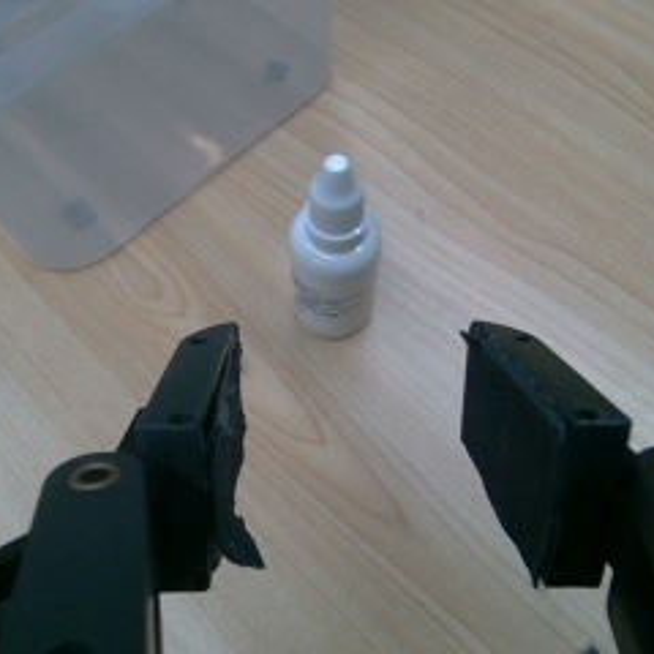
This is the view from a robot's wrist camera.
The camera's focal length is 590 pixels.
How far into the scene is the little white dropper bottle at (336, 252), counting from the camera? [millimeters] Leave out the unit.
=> 184
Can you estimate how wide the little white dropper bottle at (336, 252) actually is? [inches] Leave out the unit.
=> 1.1
